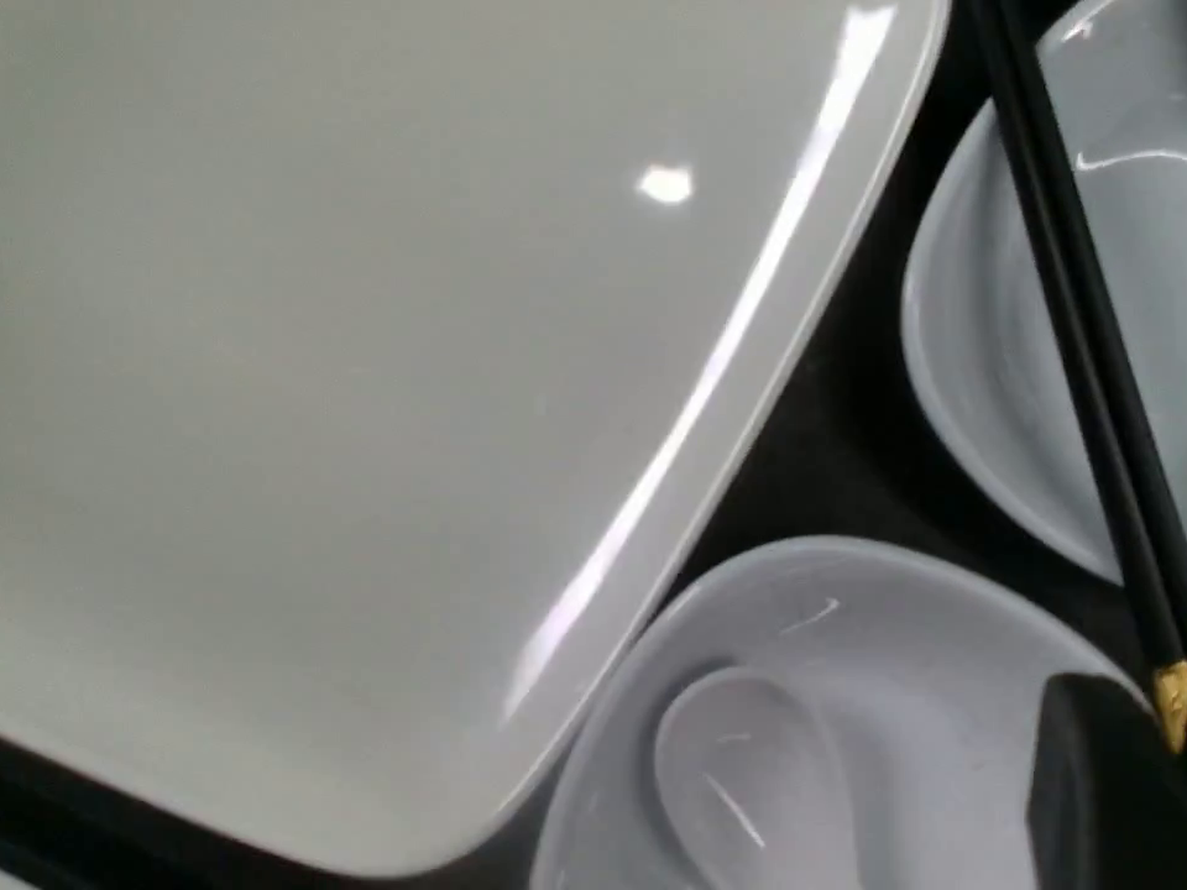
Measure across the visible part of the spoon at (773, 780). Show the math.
Actual span: about 4.0 cm
Endpoints: (659, 795), (841, 772)
Span in pixels = sqrt((841 - 659)^2 + (795 - 772)^2) = 183 px
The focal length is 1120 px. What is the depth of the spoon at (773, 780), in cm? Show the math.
Depth = focal length * actual span / span in pixels = 1120 * 4.0 / 183 = 24.5 cm
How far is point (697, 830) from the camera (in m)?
0.236
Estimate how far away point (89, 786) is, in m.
0.240
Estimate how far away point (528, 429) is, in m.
0.242
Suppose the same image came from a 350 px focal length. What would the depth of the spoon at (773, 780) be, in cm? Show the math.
Depth = focal length * actual span / span in pixels = 350 * 4.0 / 183 = 7.7 cm
